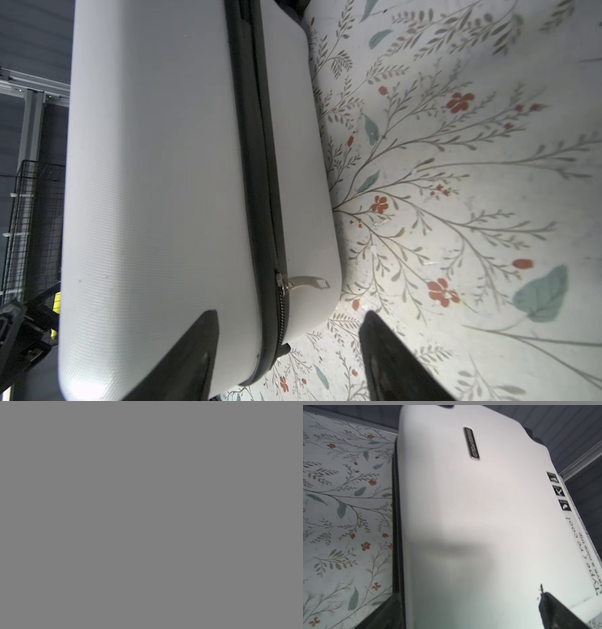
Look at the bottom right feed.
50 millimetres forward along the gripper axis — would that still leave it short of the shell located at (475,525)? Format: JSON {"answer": true}
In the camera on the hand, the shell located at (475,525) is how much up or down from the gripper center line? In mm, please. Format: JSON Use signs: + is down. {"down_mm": -16}
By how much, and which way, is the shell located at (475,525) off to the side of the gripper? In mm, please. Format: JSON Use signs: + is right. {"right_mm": 7}
